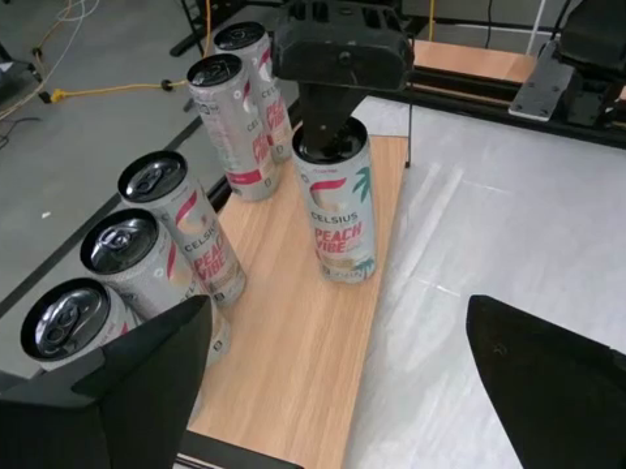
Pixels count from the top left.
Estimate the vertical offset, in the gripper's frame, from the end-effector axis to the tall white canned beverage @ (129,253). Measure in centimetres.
down: 4.6 centimetres
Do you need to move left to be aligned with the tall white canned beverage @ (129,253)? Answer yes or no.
yes
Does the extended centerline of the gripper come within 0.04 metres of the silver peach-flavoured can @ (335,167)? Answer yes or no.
yes
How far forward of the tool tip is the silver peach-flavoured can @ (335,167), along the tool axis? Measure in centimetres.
approximately 19.3 centimetres
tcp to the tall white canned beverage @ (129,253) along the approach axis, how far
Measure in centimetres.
approximately 15.3 centimetres
